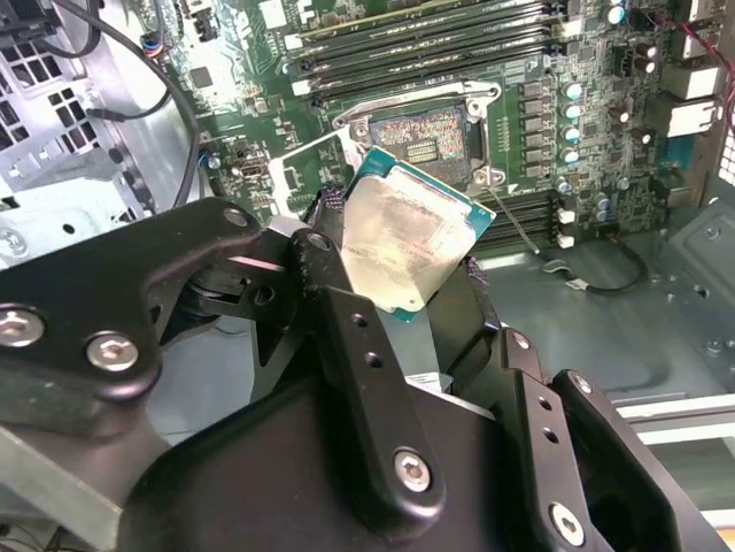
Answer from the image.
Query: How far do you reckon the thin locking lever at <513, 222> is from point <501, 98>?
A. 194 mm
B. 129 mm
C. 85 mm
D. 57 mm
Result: C.
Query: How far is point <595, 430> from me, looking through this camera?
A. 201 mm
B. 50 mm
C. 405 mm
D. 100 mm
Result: D.
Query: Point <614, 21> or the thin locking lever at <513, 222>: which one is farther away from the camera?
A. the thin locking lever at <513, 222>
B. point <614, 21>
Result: A.
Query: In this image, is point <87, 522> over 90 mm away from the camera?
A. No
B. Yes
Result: A.
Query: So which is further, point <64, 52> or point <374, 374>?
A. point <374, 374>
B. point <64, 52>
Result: B.
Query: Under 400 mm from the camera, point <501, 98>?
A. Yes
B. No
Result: A.
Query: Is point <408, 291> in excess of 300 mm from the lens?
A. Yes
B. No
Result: B.
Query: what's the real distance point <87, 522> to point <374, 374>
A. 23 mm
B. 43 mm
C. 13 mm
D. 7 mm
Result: B.
